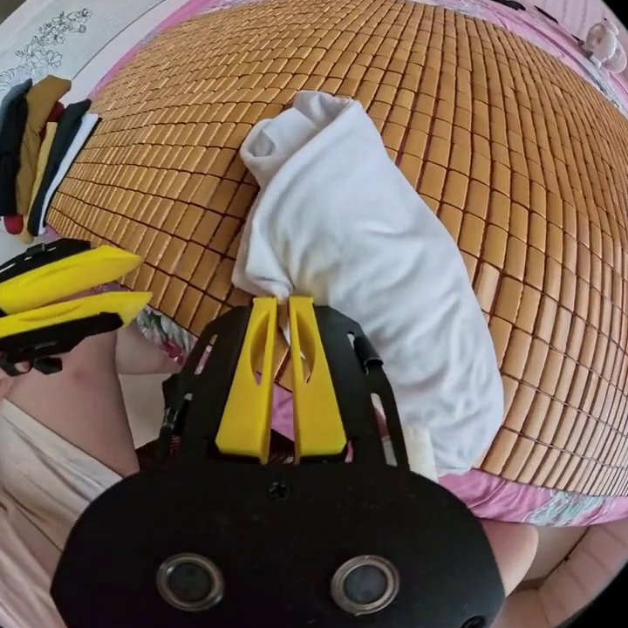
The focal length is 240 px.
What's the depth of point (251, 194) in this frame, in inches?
Maybe 9.2 in.
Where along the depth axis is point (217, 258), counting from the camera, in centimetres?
It's about 23.1 cm away.
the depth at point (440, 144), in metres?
0.211 m or so.
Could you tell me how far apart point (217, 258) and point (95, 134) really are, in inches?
Somewhere around 24.1 in.
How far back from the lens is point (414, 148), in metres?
That's 0.215 m.
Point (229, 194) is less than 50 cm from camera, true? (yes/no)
Yes
